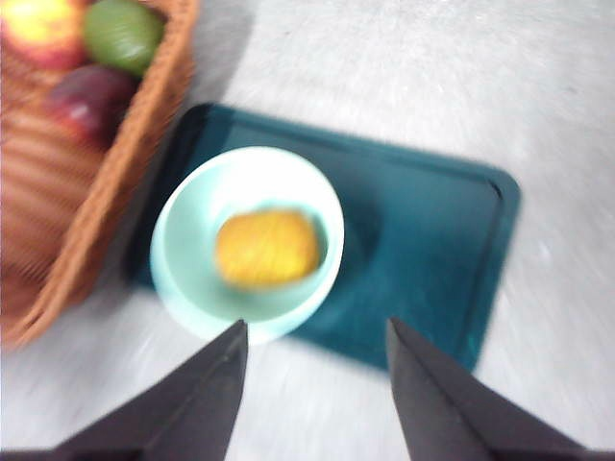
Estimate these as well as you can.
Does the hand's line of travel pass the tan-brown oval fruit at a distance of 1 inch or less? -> no
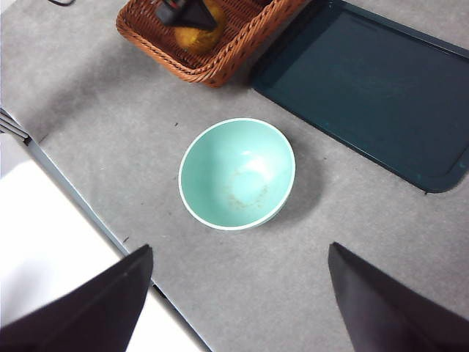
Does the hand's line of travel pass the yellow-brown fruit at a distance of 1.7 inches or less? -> no
